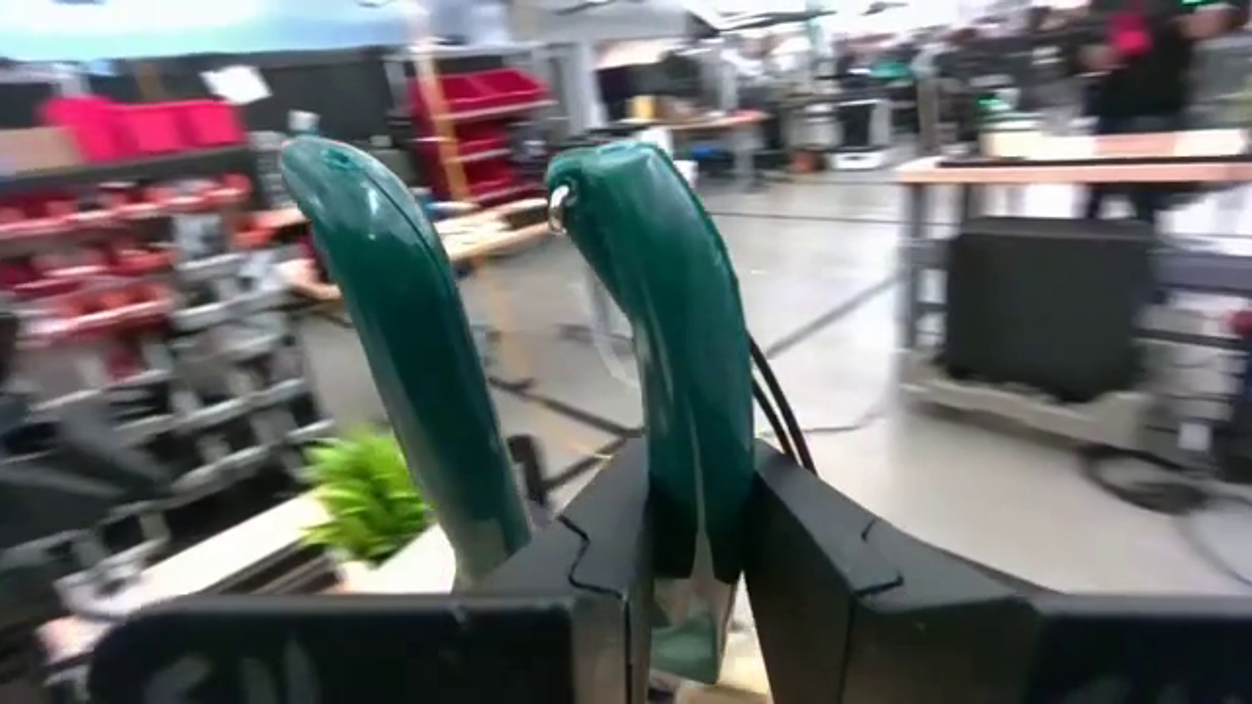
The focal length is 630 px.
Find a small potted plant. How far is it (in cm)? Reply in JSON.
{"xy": [366, 491], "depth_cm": 47.9}
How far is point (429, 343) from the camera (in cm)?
8.9
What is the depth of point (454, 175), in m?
4.282
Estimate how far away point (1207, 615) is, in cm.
3.4
